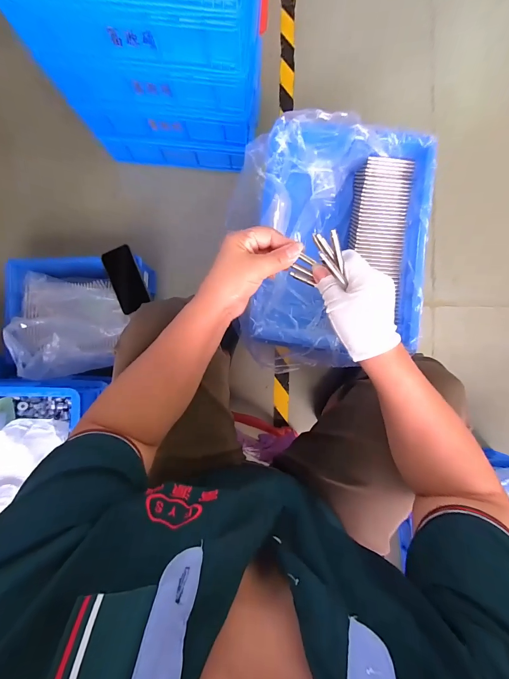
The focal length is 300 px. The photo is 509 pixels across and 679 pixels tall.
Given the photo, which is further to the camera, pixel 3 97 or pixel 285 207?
pixel 3 97

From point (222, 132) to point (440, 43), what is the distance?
4.143ft

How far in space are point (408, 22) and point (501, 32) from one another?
58.0cm

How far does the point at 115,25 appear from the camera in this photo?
51.0 centimetres

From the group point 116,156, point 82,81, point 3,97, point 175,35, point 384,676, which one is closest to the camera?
point 384,676

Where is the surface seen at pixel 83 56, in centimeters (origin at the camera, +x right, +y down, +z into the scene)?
(-32.2, -53.1, 56.8)

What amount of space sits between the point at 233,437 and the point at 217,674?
0.36 meters

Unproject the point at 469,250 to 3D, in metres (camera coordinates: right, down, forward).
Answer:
(0.911, -0.378, 1.284)

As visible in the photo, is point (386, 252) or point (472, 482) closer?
point (472, 482)

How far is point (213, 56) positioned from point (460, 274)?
4.142 ft

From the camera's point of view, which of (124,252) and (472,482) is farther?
(124,252)

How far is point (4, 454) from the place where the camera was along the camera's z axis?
0.52 meters

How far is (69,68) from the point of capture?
592mm

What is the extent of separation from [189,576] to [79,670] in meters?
0.06

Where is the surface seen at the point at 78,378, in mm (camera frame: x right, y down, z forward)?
(-385, 85, 660)

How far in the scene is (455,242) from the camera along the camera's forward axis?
133.1 cm

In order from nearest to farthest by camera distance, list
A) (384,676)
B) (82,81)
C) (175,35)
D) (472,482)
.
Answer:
(384,676)
(472,482)
(175,35)
(82,81)

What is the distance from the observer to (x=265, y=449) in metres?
0.61

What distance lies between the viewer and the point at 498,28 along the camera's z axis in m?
1.11

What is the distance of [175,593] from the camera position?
16.8cm

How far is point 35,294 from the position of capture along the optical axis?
74.4cm

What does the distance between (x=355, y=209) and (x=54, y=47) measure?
2.079ft

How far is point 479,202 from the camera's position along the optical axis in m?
1.24
